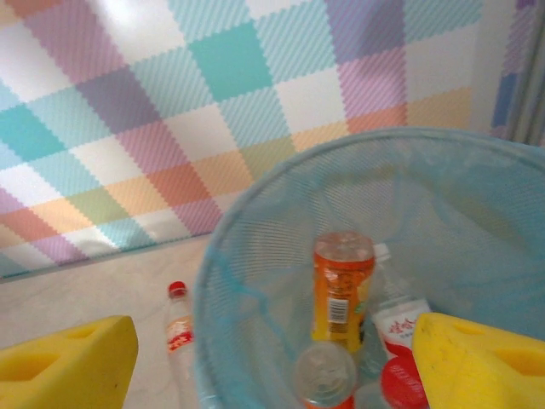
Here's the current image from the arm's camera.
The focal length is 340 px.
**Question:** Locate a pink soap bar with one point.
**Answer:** No pink soap bar in view, so I can't say.

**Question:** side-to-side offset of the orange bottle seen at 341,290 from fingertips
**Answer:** 7 centimeters to the right.

